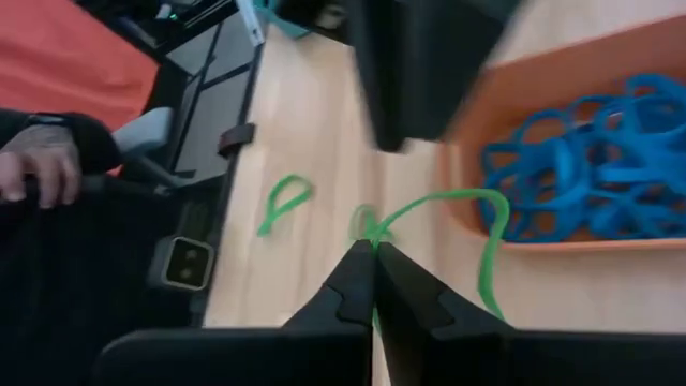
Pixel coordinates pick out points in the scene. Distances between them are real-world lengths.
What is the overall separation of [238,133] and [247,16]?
0.182 m

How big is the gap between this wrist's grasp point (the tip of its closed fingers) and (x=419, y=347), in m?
0.044

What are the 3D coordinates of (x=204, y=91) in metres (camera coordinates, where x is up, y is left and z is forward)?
(0.681, 0.924, 2.296)

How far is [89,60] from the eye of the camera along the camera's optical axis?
1.851 m

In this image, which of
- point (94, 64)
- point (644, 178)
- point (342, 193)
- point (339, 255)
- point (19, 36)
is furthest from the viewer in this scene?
point (94, 64)

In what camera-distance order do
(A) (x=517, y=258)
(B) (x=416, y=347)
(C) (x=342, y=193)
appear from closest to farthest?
(B) (x=416, y=347)
(A) (x=517, y=258)
(C) (x=342, y=193)

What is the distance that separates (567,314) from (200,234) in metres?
0.309

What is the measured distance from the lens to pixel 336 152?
0.322m

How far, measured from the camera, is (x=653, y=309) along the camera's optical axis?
0.168 m

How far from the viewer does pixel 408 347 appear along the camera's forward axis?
7.3cm

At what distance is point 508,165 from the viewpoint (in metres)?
0.216

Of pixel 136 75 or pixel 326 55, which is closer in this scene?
pixel 326 55

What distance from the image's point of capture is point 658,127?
6.64 inches

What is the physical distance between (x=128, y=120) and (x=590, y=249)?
226.8 centimetres

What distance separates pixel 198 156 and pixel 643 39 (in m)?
2.089

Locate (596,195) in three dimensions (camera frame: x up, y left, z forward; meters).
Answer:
(-0.001, -0.126, 0.171)

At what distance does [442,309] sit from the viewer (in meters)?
0.064

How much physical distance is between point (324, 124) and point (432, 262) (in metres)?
0.177

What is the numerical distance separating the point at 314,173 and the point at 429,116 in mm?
239

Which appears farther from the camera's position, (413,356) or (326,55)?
(326,55)

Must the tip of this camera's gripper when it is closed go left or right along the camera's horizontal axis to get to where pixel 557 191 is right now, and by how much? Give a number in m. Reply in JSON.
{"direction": "right", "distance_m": 0.100}

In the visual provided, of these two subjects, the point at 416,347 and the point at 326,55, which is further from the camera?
the point at 326,55

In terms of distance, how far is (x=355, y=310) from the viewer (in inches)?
2.48

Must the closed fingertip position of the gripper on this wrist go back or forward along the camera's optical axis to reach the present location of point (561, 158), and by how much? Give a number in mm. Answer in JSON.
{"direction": "forward", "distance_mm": 72}

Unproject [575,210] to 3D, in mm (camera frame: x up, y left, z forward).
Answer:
(-8, -118, 176)

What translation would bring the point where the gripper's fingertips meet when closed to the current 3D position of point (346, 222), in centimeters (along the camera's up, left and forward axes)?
(-0.4, 0.8, 17.6)

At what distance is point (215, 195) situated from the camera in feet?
1.290
